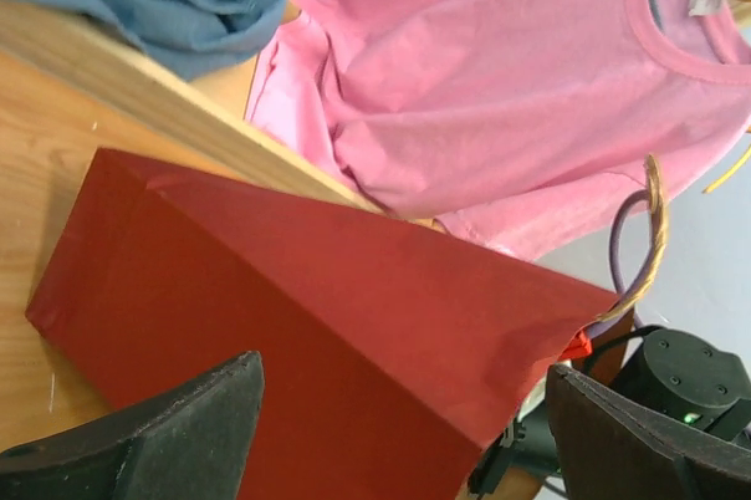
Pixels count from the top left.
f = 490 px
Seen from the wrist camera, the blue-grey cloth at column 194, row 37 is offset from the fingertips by 0.172 m left.
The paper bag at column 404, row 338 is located 0.050 m from the end effector's fingertips.
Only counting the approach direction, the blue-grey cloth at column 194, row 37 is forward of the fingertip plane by 0.321 m.
